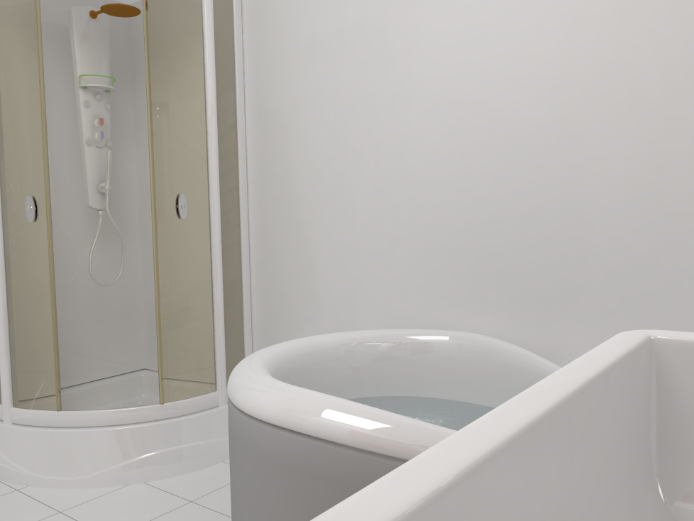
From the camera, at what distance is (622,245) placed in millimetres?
1958

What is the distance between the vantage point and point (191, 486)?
8.27 feet

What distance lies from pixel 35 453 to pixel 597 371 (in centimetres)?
257

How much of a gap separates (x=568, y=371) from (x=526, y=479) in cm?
16

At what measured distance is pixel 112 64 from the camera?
3.32 metres

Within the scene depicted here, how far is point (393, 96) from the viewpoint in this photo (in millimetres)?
2428

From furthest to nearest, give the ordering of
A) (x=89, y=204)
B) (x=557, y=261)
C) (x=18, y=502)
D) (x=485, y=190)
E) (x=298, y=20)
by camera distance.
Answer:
(x=89, y=204)
(x=298, y=20)
(x=18, y=502)
(x=485, y=190)
(x=557, y=261)

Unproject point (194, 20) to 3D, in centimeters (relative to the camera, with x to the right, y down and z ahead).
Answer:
(-64, -101, 264)

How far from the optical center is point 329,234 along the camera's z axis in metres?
2.67

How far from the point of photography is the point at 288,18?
2.73 m

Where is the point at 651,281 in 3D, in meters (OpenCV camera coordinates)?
(0.93, 0.06, 1.91)

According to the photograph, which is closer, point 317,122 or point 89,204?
point 317,122

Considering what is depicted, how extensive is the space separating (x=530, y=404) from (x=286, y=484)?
1.12 metres

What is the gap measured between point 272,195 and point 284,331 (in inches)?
24.5

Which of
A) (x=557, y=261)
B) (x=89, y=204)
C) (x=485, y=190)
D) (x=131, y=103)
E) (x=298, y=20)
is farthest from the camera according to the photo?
(x=131, y=103)

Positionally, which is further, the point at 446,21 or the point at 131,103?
the point at 131,103

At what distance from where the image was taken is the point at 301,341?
2.10m

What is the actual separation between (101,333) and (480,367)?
2102 mm

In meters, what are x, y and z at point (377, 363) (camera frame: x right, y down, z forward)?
(0.11, 0.36, 2.21)

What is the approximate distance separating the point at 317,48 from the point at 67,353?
1.93m

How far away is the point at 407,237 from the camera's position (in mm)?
2432

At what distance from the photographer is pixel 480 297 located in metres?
2.26

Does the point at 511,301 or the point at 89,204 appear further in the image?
the point at 89,204
